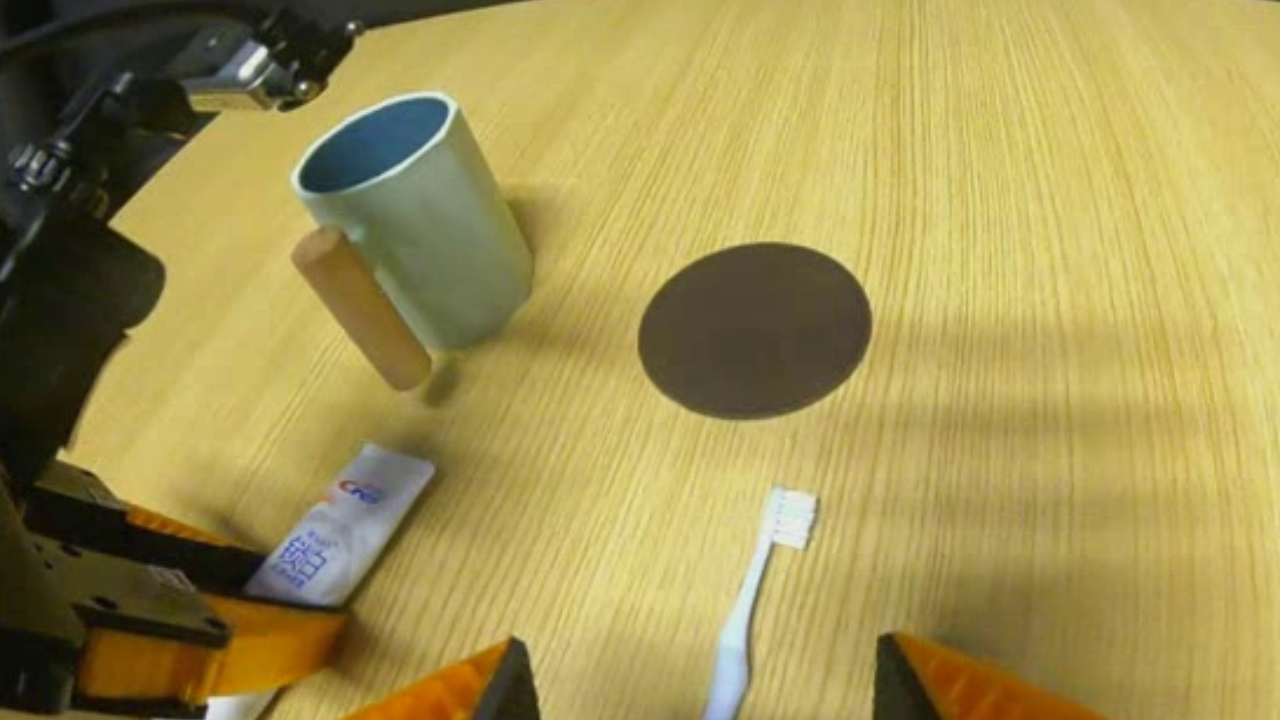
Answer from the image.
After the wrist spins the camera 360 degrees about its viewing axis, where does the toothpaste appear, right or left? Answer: left
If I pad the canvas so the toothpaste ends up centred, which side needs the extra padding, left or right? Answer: left
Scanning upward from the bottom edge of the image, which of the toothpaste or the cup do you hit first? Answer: the toothpaste
